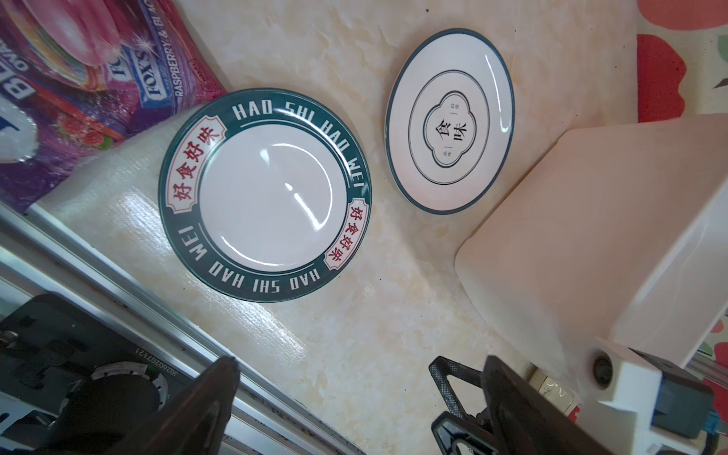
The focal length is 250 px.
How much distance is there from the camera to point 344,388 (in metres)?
0.338

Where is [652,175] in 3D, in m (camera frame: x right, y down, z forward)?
(0.299, -0.045, 0.258)

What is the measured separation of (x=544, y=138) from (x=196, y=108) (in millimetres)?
437

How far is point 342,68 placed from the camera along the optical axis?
0.237 m

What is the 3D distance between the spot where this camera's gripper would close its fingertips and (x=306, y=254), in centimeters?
17.8

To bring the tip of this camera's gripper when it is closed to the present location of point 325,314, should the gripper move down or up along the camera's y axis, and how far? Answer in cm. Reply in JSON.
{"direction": "down", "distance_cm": 4.9}

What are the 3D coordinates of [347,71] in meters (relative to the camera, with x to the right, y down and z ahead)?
(-0.010, -0.134, 0.240)

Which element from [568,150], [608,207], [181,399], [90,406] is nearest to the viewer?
[181,399]

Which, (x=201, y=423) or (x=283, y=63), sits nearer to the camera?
(x=201, y=423)

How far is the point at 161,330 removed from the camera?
233 millimetres

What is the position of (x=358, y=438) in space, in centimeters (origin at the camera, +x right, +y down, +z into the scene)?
(0.0, 29.6, 37.4)

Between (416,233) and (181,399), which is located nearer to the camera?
(181,399)

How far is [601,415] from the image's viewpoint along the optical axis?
0.523ft

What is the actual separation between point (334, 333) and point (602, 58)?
1.749 feet

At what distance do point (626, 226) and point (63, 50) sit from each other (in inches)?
17.24

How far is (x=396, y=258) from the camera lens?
319 mm

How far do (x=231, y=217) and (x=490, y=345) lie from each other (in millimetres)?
463

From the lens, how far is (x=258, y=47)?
207 mm

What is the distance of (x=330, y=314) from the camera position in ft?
0.986

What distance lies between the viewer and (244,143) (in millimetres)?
214

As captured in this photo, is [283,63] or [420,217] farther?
[420,217]

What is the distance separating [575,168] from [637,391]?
0.897 feet

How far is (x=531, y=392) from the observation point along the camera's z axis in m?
0.072

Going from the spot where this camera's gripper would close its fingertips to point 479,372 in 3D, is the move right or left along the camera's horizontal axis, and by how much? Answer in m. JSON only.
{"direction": "right", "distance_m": 0.099}

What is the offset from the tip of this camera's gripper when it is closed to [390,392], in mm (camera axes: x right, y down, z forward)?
(49, 184, 283)

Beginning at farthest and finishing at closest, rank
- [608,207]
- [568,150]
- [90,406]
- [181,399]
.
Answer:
1. [568,150]
2. [608,207]
3. [90,406]
4. [181,399]

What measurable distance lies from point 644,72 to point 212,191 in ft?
2.198
